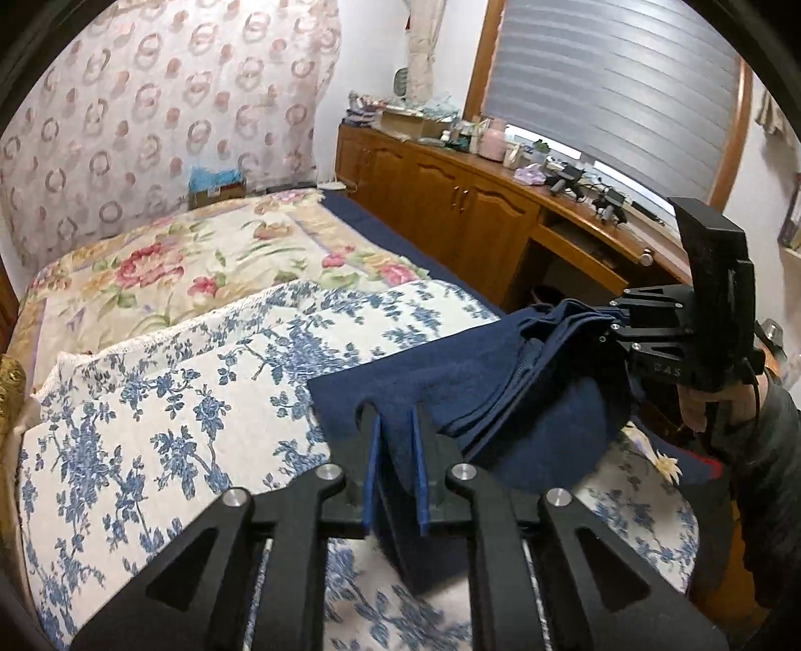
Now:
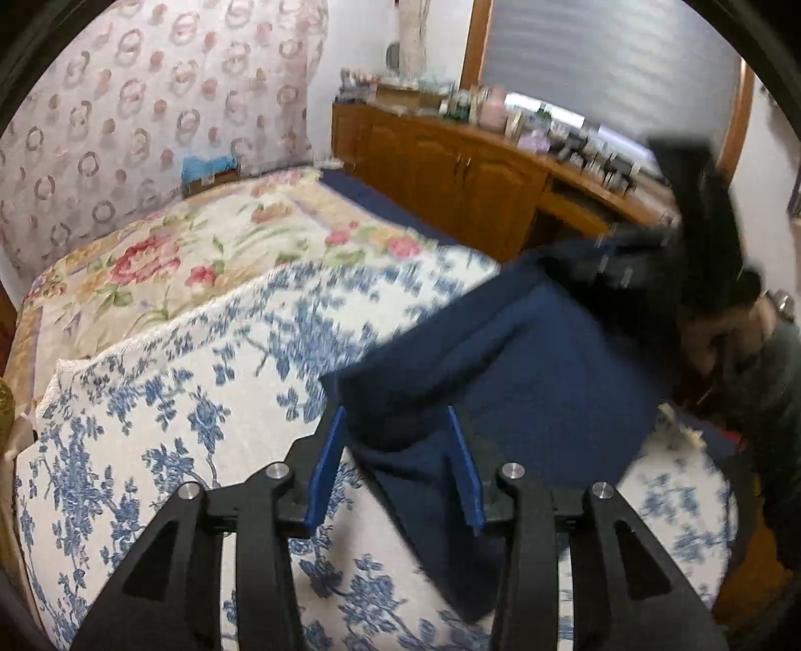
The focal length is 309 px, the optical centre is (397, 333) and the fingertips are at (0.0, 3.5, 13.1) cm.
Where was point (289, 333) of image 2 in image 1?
[284, 346]
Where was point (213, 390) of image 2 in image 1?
[217, 388]
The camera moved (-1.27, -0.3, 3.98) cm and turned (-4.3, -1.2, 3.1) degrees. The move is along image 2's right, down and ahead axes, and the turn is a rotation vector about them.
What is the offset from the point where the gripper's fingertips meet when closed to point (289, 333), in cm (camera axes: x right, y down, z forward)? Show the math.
In image 1: (284, 346)
Lens distortion: small
Without the rotation = (284, 346) rotated by (4.3, 1.2, -3.1) degrees = (292, 329)
Parallax in y = 329 - 333 = -4 px, too small to triangulate
Depth ≈ 22.3 cm
Right of the camera ≈ -8.2 cm
Down from the camera ≈ 0.0 cm
From the fingertips = (right, down, depth) - fingertips = (-8.2, 0.0, 22.3) - (0.0, 3.5, 13.1) = (-8.2, -3.5, 9.2) cm
Would the fingertips close on that exact spot? no
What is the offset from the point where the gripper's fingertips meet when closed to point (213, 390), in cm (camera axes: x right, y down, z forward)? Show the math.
In image 1: (217, 388)
Lens distortion: too large to triangulate
Depth ≈ 18.1 cm
Right of the camera ≈ -12.6 cm
Down from the camera ≈ 3.9 cm
From the fingertips = (right, down, depth) - fingertips = (-12.6, 3.9, 18.1) - (0.0, 3.5, 13.1) = (-12.6, 0.4, 5.0) cm
Would the fingertips close on that exact spot? no
